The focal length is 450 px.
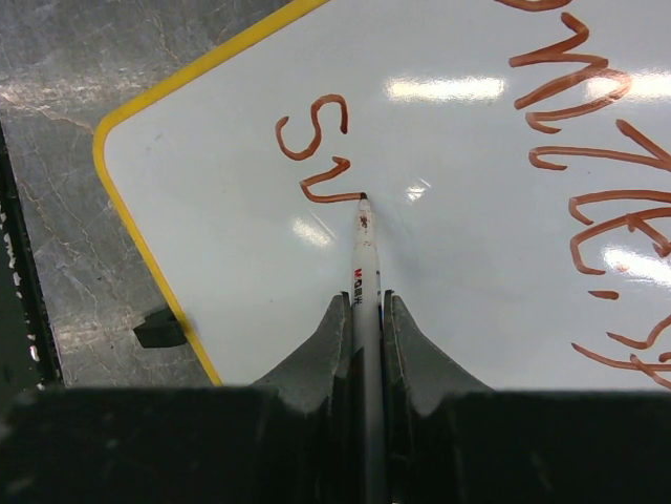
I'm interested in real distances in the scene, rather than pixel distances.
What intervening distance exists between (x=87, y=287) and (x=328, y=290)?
5.66 inches

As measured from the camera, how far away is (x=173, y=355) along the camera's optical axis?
27.7cm

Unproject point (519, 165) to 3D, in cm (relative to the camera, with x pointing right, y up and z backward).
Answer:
(6.7, 3.2, -16.0)

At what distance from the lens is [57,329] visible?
0.262 meters

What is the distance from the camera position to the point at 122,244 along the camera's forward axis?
10.41 inches

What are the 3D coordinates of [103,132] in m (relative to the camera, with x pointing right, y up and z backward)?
(-0.109, 0.056, -0.224)

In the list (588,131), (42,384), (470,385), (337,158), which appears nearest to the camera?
(470,385)

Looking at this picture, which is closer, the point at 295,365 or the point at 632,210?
the point at 295,365

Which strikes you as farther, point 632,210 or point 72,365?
point 72,365

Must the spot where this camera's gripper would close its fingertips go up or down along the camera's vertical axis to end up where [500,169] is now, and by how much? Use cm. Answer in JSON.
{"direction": "up", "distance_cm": 4.8}

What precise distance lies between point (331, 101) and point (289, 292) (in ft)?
0.296

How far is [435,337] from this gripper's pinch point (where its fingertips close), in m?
0.063

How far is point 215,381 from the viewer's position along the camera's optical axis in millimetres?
260

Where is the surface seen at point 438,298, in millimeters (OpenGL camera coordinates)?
(44, -20, -191)

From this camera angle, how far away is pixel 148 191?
0.227 metres

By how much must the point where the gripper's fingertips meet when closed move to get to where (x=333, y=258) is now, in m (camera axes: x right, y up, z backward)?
(-0.013, 0.014, -0.054)

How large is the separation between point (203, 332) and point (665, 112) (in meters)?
0.226

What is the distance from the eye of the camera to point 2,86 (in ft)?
0.800

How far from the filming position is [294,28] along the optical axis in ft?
0.567

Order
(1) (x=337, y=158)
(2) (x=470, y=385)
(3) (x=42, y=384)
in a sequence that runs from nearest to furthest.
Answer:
(2) (x=470, y=385) < (1) (x=337, y=158) < (3) (x=42, y=384)

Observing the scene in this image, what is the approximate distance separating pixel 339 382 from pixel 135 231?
194mm

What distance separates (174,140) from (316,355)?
0.155m

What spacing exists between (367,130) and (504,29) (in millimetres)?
60

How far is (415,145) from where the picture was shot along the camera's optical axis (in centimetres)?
17.2

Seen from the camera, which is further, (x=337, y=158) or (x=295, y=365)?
(x=337, y=158)

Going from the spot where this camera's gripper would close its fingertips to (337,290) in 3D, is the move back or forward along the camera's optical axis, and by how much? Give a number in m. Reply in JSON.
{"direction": "forward", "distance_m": 0.059}

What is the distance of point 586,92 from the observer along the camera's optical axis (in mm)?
144
